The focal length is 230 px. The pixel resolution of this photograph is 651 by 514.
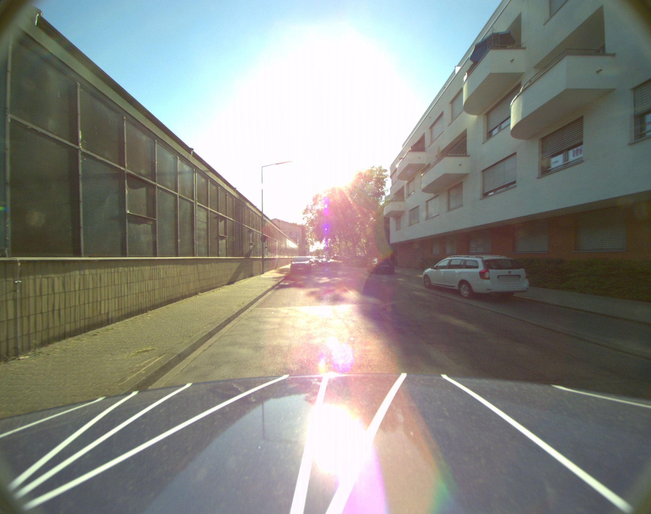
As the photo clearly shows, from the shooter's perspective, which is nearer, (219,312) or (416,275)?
(219,312)

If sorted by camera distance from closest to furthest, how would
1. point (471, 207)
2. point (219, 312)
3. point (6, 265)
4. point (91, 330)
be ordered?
1. point (6, 265)
2. point (91, 330)
3. point (219, 312)
4. point (471, 207)

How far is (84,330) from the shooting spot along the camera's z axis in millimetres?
4029

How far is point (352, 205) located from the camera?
1939 inches

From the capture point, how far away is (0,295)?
295 cm

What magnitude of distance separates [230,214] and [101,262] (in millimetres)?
7361

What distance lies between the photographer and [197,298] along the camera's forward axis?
25.9 ft

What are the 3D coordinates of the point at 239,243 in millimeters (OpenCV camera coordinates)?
(-4900, -890, 12804)

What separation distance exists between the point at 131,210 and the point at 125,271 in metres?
1.43

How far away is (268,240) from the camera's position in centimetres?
2097

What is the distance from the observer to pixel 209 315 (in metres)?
6.04

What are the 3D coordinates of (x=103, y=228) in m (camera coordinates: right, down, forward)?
(-4.47, -0.62, 4.58)

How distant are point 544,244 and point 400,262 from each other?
20151 mm

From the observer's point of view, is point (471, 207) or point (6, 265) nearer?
point (6, 265)

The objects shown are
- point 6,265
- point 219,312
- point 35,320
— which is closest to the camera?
point 6,265

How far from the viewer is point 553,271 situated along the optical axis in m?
9.85

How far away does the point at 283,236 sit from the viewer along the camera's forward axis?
31.3m

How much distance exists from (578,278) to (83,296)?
1424cm

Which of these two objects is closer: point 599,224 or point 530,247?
point 599,224

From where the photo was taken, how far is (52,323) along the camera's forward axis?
3544 mm

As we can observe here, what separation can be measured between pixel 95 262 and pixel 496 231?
16964mm

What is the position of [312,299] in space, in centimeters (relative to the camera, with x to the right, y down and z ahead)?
(-54, 152, 862)

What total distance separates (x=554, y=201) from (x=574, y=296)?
137 inches
